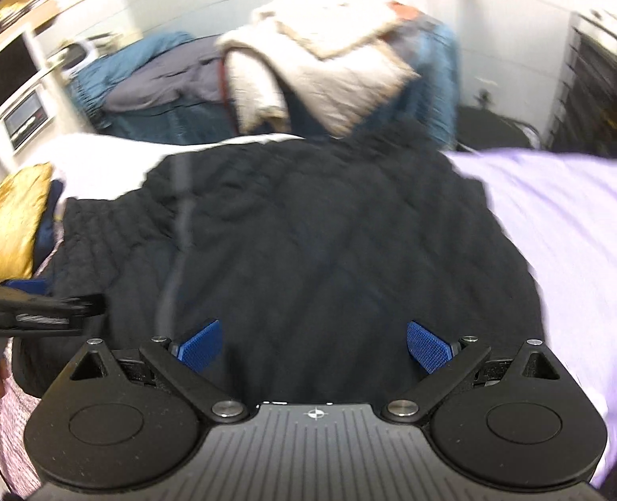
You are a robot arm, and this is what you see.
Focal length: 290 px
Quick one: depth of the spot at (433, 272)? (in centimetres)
Its depth is about 19.0 cm.

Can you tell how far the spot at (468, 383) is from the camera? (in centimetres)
It's about 6.6 cm away.

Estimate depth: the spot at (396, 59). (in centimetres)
About 47.3 cm from the camera.

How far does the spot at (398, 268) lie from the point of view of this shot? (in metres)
The spot at (398, 268) sits about 0.197 m away.

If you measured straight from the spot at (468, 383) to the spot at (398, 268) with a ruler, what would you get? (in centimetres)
13.5 cm

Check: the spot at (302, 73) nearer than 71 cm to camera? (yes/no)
Yes.

